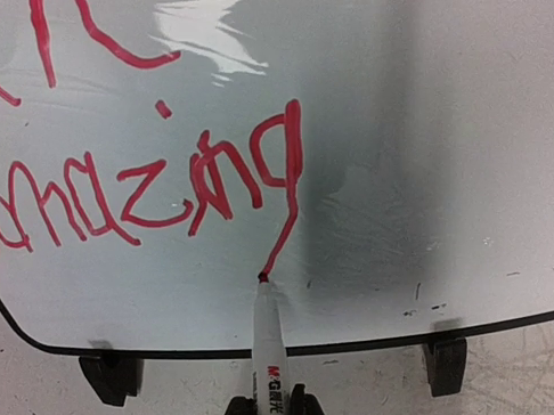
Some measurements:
Of pixel [249, 181] and pixel [464, 72], which has the smaller depth?
Answer:
pixel [464, 72]
Depth to pixel [106, 257], please. Use cm. Round it.
Answer:
about 14 cm
From where the camera sits, does pixel [473, 284] lie nearer than the white marker at pixel [269, 357]?
Answer:
no
Camera-wise, pixel [166, 194] or pixel [464, 74], which is closer?
Answer:
pixel [464, 74]
